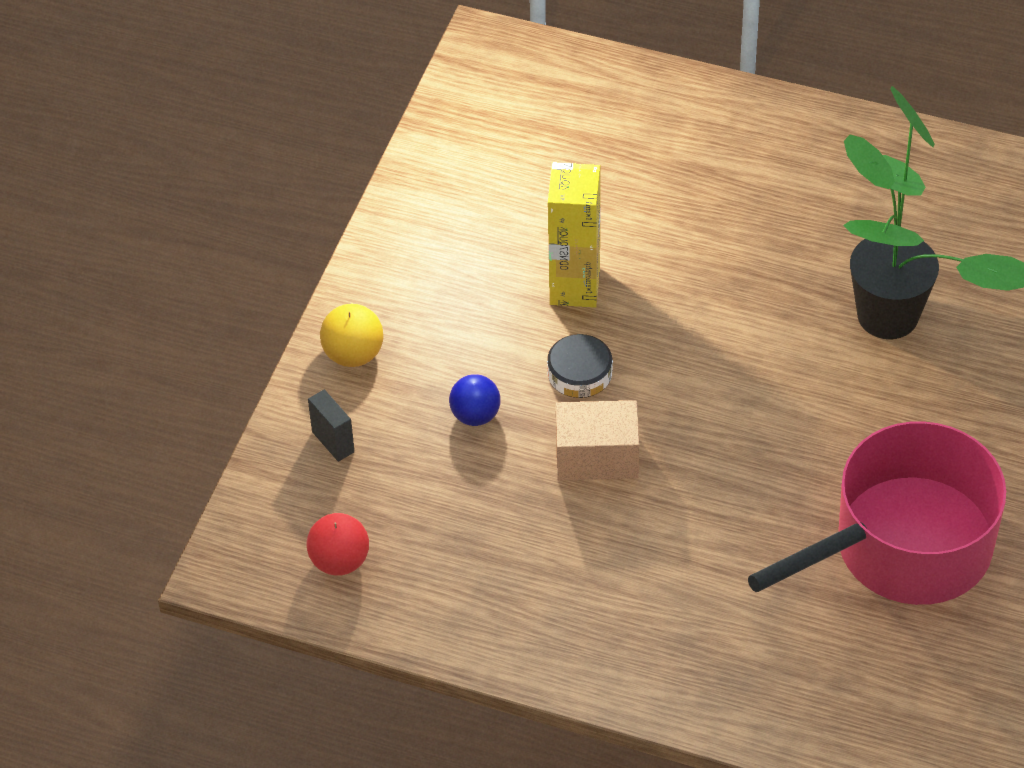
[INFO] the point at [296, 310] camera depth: 5.0m
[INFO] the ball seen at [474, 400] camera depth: 3.7m
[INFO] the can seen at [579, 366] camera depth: 3.8m
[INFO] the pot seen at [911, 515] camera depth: 3.7m
